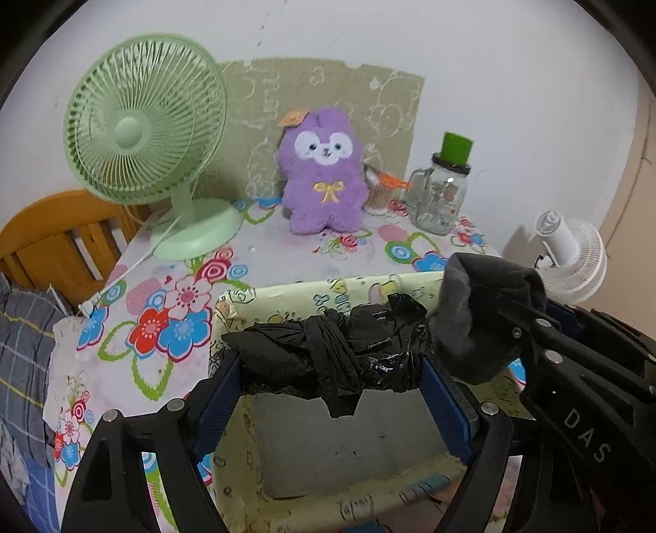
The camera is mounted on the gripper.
What is the Euclidean distance between the open pale-yellow cartoon-print storage box at x=287, y=293 and the knotted black plastic bag at x=328, y=357 (inches)? No need to be exact. -> 3 in
Which of the knotted black plastic bag at x=328, y=357 and the open pale-yellow cartoon-print storage box at x=287, y=293 is at the front, depth-wise? -> The knotted black plastic bag
Need depth of the surface at x=420, y=448 from the camera. (Unit: inches) No need to be exact. -> 7 in
Find which of the surface at x=160, y=389 and the surface at x=388, y=146 lies farther from the camera. -> The surface at x=388, y=146
Which one is more distant from the lens: the surface at x=442, y=114 or the surface at x=345, y=397? -> The surface at x=442, y=114
Estimate the camera's range to the surface at x=488, y=264. (Unit: inches) No need to be exact. -> 4 in
